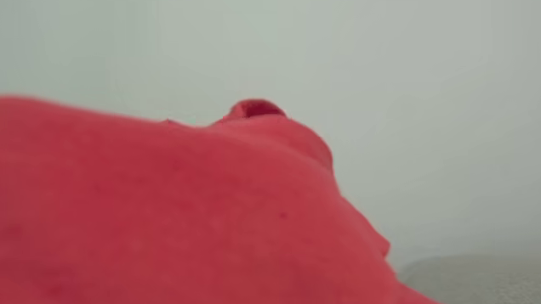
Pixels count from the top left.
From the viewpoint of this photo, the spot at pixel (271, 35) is 61.1 centimeters away.
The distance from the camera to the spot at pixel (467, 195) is 64.7 centimeters.
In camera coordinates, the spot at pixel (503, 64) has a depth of 57.2 centimeters.
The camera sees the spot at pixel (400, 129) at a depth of 62.7 centimeters.
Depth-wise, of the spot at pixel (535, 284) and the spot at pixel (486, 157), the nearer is the spot at pixel (535, 284).
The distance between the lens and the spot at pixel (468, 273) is 41.8 centimeters.
